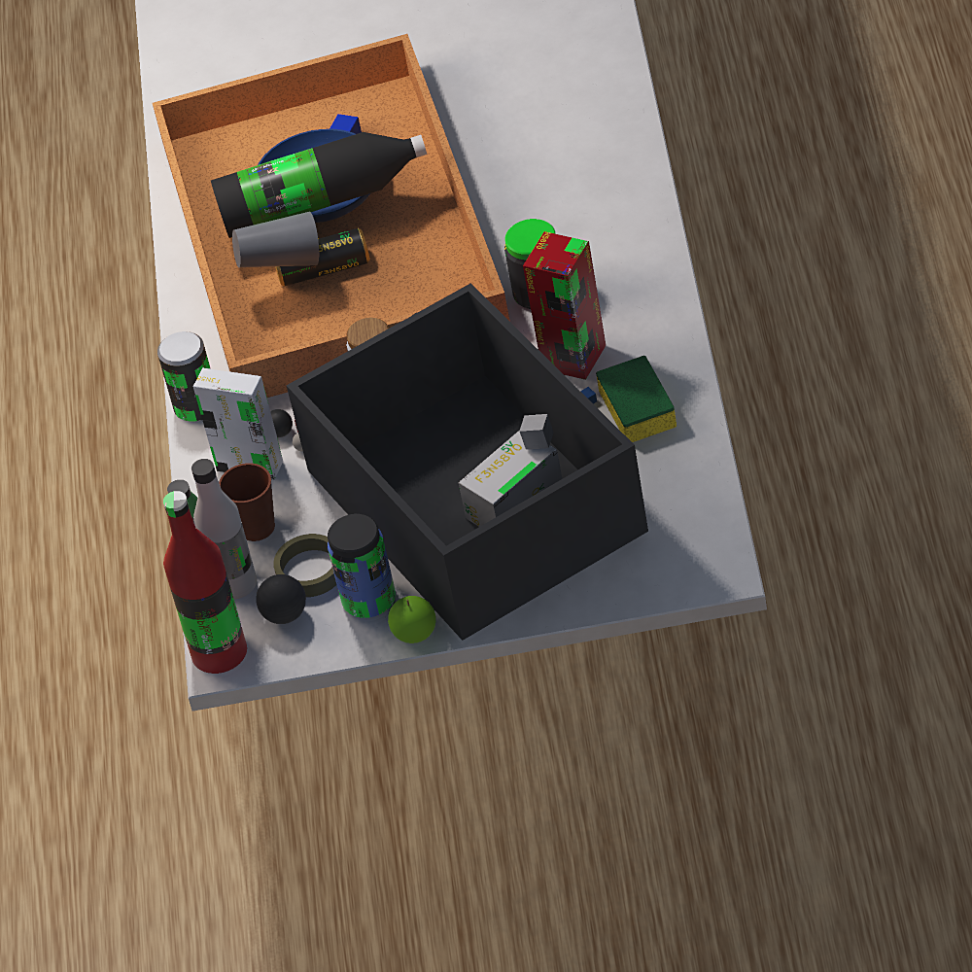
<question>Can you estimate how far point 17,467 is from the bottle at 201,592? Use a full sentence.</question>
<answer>In the real scene, the bottle at 201,592 and point 17,467 are separated by 148cm, point to point.</answer>
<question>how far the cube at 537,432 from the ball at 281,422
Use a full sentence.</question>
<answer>The distance of the cube at 537,432 from the ball at 281,422 is about 40cm.</answer>
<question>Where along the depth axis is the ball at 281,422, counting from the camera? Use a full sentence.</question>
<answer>The ball at 281,422 has a depth from the camera of 532cm.</answer>
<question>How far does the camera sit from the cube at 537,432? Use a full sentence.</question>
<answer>From the viewpoint of this photo, the cube at 537,432 is 513cm away.</answer>
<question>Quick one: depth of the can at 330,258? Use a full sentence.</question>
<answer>The can at 330,258 has a depth from the camera of 552cm.</answer>
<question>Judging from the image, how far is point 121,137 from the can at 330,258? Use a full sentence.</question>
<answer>Measured in 3D, the distance from point 121,137 to the can at 330,258 is 147cm.</answer>
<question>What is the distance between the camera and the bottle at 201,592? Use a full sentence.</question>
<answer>The distance between the lens and the bottle at 201,592 is 495cm.</answer>
